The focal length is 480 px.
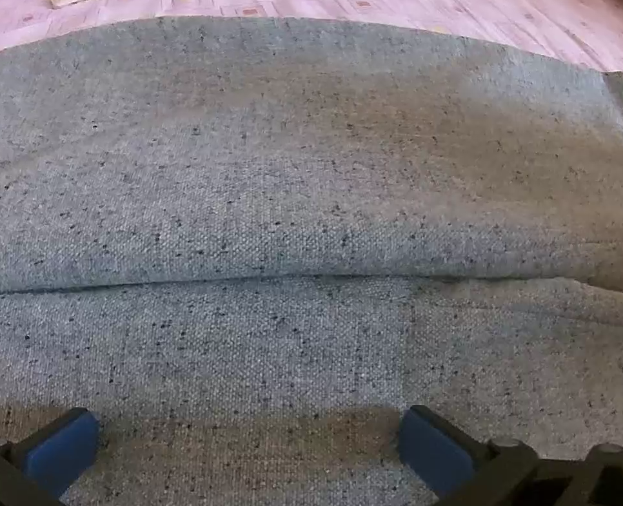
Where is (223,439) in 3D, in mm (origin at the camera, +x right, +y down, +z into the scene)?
(-24, 53, 127)

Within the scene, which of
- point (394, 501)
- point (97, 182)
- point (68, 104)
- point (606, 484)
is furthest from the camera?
point (68, 104)

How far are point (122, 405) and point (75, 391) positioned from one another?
0.017 metres

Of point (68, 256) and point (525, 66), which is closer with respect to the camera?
point (68, 256)

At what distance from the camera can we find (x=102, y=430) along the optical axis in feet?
0.408

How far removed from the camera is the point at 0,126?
0.199 meters

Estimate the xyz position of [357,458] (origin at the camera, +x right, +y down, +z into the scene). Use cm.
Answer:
(1.4, 5.8, 12.8)

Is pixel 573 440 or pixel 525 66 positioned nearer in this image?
pixel 573 440

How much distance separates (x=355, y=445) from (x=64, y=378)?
0.092 m

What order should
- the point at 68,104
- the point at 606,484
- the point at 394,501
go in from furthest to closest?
the point at 68,104
the point at 394,501
the point at 606,484

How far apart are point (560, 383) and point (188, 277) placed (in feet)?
0.432

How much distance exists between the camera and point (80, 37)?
250mm

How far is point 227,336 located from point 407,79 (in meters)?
0.169

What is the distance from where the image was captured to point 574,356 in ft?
0.495

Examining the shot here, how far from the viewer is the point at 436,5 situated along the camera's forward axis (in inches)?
13.23

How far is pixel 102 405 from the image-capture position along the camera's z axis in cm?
12.9

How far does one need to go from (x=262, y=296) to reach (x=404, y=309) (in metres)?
0.047

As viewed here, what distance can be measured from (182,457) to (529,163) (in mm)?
190

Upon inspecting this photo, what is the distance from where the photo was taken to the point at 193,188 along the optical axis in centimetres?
16.0

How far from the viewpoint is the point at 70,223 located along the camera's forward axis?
14.8 centimetres

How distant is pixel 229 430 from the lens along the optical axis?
129mm

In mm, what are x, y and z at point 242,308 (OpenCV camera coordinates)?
(-22, 18, 151)

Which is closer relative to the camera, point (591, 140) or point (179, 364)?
point (179, 364)
